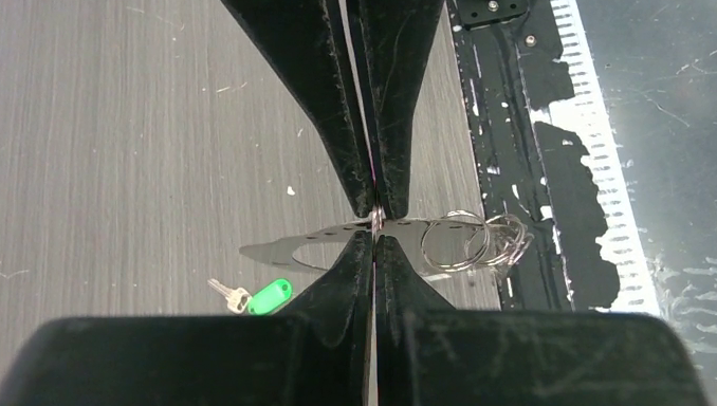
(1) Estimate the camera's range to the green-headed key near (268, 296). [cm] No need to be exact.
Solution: about 46 cm
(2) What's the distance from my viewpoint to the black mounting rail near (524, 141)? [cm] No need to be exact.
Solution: about 43 cm
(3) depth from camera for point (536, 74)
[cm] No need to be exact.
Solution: about 44 cm
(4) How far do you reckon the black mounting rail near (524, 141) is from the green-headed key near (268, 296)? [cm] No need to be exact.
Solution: about 29 cm
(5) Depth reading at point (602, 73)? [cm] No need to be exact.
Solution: about 43 cm
